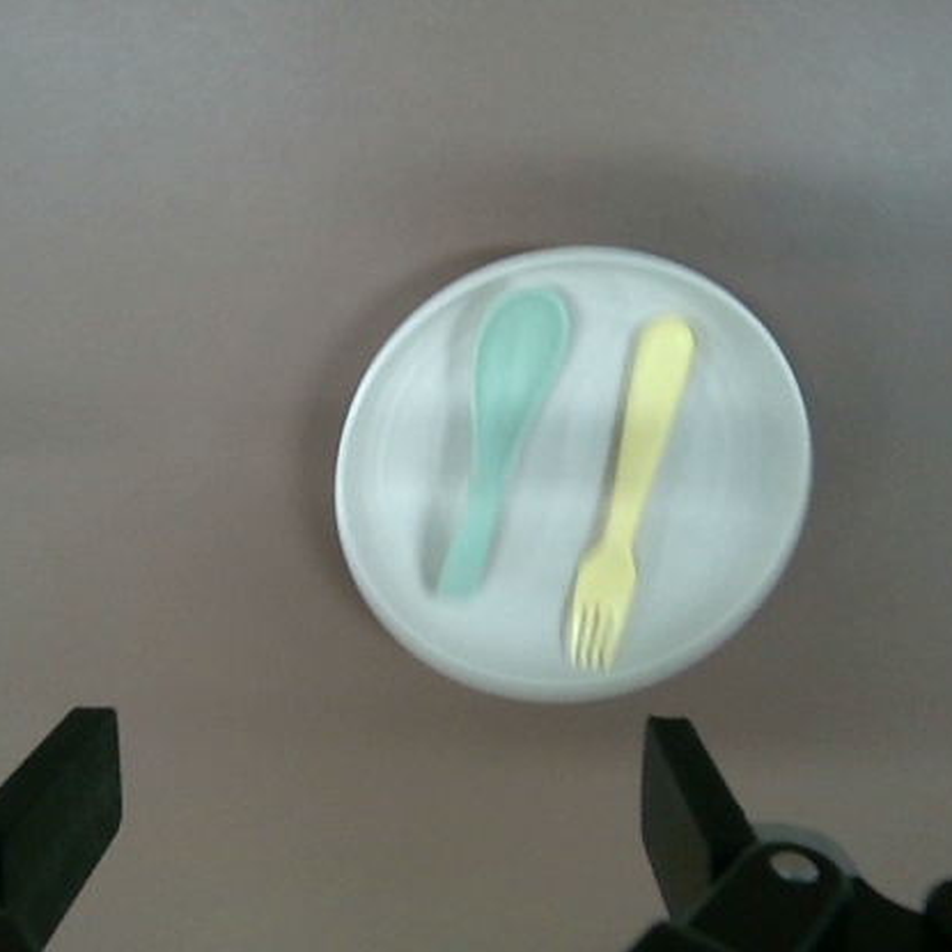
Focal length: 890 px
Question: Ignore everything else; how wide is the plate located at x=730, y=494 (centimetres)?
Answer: 20.2 cm

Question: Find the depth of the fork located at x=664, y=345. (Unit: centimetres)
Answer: 37.0 cm

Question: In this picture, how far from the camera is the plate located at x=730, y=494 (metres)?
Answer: 0.392 m

